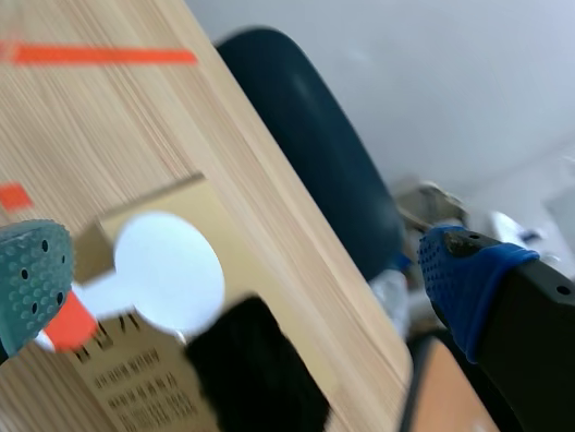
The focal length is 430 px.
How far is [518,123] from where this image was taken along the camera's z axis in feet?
6.82

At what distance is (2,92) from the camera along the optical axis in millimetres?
326

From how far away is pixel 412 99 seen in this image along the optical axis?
5.774 feet

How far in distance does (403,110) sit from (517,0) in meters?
0.55

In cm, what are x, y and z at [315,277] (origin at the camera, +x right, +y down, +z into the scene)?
(3.4, 7.7, 53.2)

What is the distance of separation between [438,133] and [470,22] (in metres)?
0.61

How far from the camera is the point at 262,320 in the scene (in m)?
0.26

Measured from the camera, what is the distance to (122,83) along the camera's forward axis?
0.43 metres

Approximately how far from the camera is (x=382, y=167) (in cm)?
216.3

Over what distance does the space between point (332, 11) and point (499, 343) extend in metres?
1.39

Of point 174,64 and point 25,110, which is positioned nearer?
point 25,110

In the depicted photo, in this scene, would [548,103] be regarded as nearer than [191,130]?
No

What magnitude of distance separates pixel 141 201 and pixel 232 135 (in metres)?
0.30

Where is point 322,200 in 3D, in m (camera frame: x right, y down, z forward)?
(0.054, -0.024, 0.657)

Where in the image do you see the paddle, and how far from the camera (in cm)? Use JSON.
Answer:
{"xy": [161, 273], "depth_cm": 23.7}

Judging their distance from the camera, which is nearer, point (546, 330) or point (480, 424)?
point (546, 330)

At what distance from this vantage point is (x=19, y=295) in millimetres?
90

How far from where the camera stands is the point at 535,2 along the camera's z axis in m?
1.48
